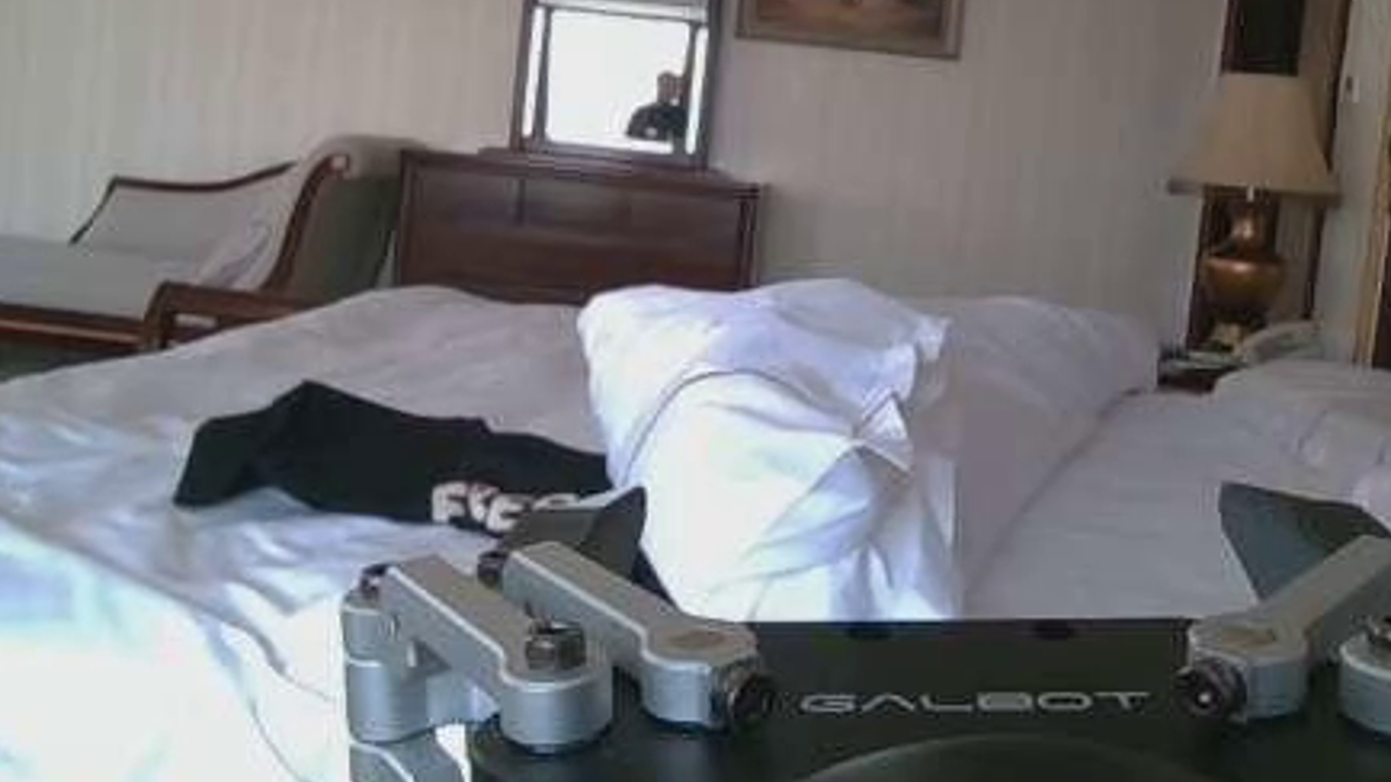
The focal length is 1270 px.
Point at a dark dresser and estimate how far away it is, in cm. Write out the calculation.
Location: (495, 222)
Opposite edges: (401, 218), (753, 242)
Size in pixels = √((753 - 401)² + (242 - 218)²) = 353 px
Actual size ≈ 111.9 cm
Depth = focal length × actual size / size in pixels = 1270 × 111.9 / 353 = 402.6 cm
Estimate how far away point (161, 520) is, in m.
1.052
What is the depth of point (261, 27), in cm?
441.6
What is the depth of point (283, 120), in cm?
443.2
